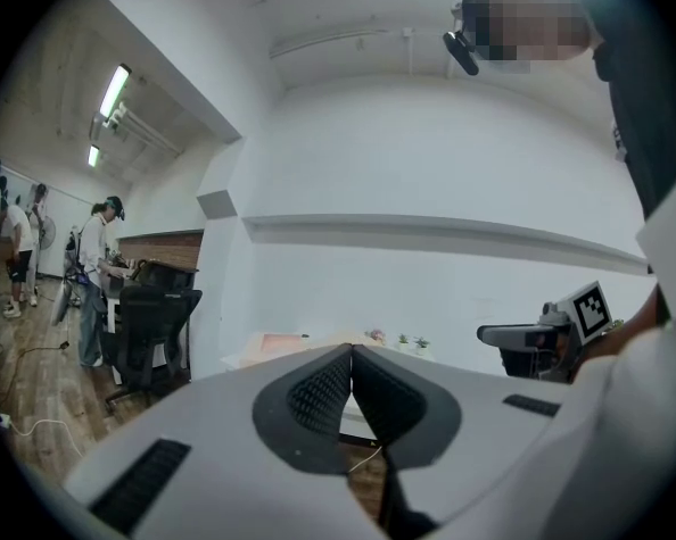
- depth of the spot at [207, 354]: 105.4 cm
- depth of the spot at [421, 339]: 83.2 cm
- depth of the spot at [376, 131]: 95.5 cm
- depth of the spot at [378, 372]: 8.3 cm
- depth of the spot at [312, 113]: 113.9 cm
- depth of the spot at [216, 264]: 111.5 cm
